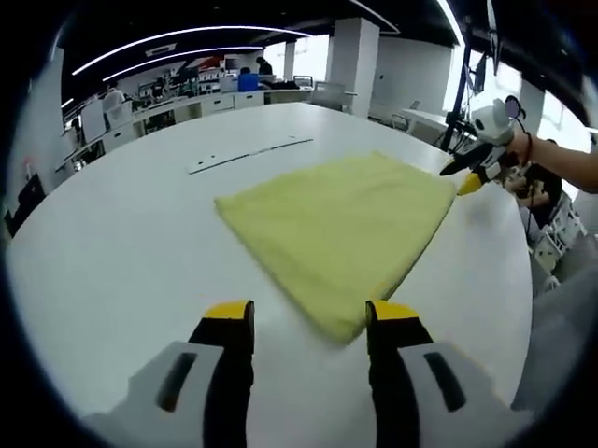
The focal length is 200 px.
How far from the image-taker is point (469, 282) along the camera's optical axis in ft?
0.519

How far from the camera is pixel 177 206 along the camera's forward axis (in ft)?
0.742

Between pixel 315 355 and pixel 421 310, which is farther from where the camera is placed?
pixel 421 310

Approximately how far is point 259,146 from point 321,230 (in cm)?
28.5

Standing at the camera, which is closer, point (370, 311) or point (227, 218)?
point (370, 311)

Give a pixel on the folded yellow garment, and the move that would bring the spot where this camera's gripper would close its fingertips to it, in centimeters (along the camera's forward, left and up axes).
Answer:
(341,220), offset (9.4, -4.0, 4.8)

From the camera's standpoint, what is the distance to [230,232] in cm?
19.8

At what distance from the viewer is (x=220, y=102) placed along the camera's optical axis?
173.9 centimetres

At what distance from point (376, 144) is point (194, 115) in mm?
2376

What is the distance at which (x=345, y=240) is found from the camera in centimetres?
19.7

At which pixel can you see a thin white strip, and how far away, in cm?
(248, 154), 36.0 cm

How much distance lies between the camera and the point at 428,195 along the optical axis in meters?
0.289

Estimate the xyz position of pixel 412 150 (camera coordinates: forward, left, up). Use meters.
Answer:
(0.481, -0.298, 0.194)

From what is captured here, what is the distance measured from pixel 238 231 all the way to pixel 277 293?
8.3 cm

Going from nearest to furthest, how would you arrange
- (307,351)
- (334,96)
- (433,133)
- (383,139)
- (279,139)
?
(307,351)
(279,139)
(383,139)
(433,133)
(334,96)

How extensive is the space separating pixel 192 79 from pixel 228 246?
6.024 meters

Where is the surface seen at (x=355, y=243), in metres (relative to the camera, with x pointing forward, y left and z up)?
(0.195, -0.048, -0.024)

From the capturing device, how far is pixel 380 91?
4080 mm

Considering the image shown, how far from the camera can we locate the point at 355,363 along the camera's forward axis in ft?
0.355
